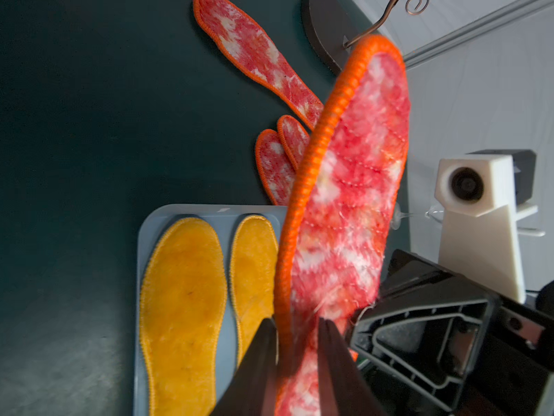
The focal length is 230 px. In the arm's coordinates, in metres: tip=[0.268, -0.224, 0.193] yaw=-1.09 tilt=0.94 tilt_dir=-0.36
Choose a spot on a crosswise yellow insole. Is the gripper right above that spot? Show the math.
Crosswise yellow insole: pixel (183, 288)
Going straight down, the gripper lands at: (299, 333)
Error right in the image ≈ 0.015 m, after correcting for the viewing angle (in raw pixels, the point is left of the landing spot)
Error up in the image ≈ -0.014 m, after correcting for the viewing angle (in raw pixels, the point is above the landing spot)
Image right, in the arm's axes = (cos(yaw), sin(yaw)) = (cos(-1.09), sin(-1.09)) = (0.462, -0.887)
Image up, in the arm's axes = (-sin(yaw), cos(yaw)) = (0.887, 0.462)
Move = error right · image right + error up · image up = 0.015 · (0.462, -0.887) + (-0.014) · (0.887, 0.462) = (-0.005, -0.020) m
Target = tip + move = (0.268, -0.224) + (-0.005, -0.020) = (0.263, -0.244) m
Distance to move = √((-0.005)² + (-0.020)²) = 0.021 m
Lined up (within 0.02 m)? 0.021 ≥ 0.02, so no
